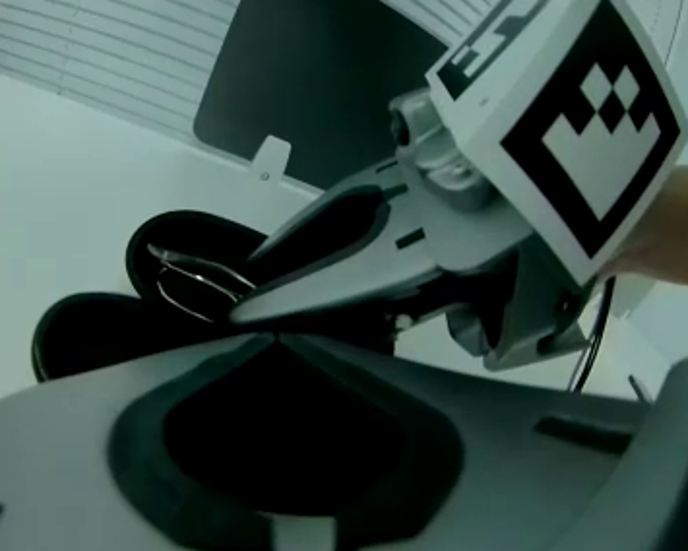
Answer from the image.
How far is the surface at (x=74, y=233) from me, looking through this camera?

141mm

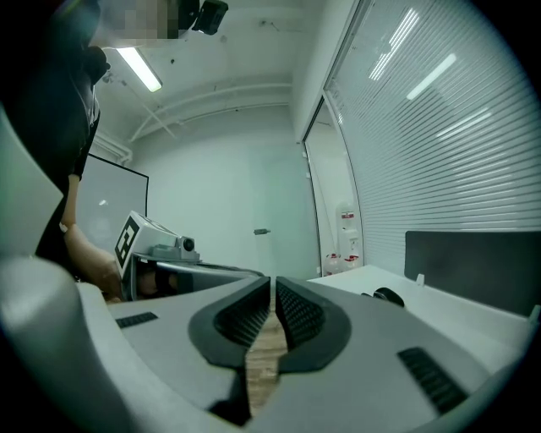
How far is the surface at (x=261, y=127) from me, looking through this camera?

1866mm

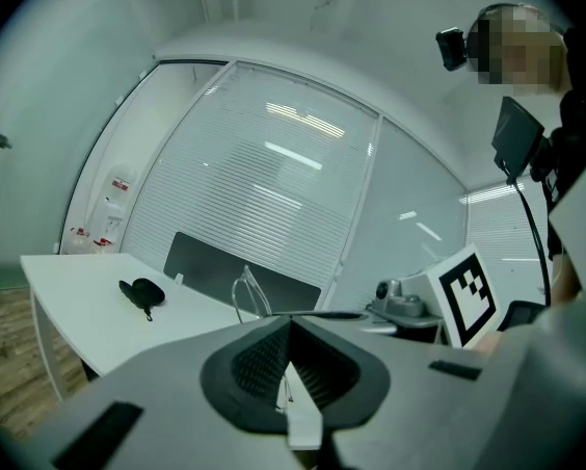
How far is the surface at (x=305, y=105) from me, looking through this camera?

859mm

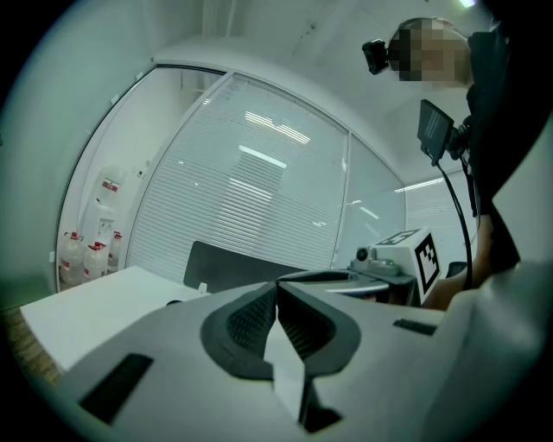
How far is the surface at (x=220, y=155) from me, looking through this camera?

643mm

